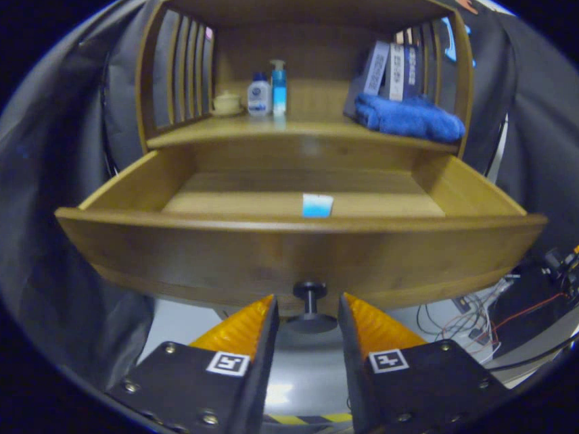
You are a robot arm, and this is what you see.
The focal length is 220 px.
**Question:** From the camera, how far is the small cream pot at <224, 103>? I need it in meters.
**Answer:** 0.475 meters.

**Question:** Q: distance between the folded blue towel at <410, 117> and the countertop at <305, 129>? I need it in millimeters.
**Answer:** 163 millimeters.

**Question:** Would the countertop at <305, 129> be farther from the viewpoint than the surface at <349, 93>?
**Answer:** No.

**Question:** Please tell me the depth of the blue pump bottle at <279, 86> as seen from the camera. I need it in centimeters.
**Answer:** 47.2 centimeters.

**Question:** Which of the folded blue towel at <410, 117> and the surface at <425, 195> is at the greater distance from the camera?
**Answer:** The surface at <425, 195>.

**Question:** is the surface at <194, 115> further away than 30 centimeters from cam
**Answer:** Yes.

